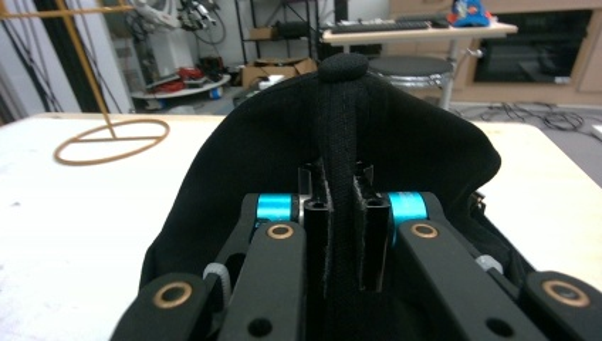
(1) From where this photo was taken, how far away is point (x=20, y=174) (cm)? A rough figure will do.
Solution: It's roughly 40 cm from the lens.
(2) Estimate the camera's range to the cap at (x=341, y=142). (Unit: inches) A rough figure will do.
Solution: 4 in.
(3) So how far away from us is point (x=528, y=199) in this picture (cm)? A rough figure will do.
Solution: It's about 30 cm away.
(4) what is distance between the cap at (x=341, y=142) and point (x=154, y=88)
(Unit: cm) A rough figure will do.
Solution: Looks like 311 cm.
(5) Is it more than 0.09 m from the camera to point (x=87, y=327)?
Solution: Yes
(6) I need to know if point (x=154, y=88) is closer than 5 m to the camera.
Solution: Yes
